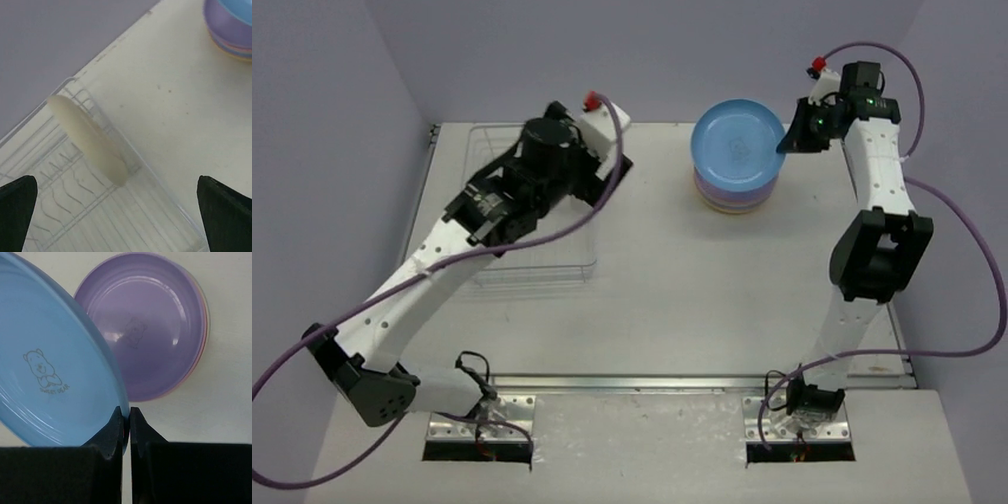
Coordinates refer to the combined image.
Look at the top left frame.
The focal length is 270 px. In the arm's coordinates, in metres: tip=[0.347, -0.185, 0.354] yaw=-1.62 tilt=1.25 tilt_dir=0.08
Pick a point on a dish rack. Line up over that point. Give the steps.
Dish rack: at (77, 224)
Spot straight below the gripper: (197, 224)
Error right in the image ≈ -0.238 m
Error up in the image ≈ 0.008 m
Image right, in the arm's axes = (cos(yaw), sin(yaw)) = (cos(-1.62), sin(-1.62)) = (-0.049, -0.999)
Image up, in the arm's axes = (-sin(yaw), cos(yaw)) = (0.999, -0.049)
Move = error right × image right + error up × image up = -0.238 × (-0.049, -0.999) + 0.008 × (0.999, -0.049) = (0.020, 0.237) m
New position = tip + move = (0.347, -0.185) + (0.020, 0.237) = (0.367, 0.052) m
Distance to move = √(0.020² + 0.237²) = 0.238 m
Lined up to begin with (within 0.02 m)? 0.238 ≥ 0.02, so no
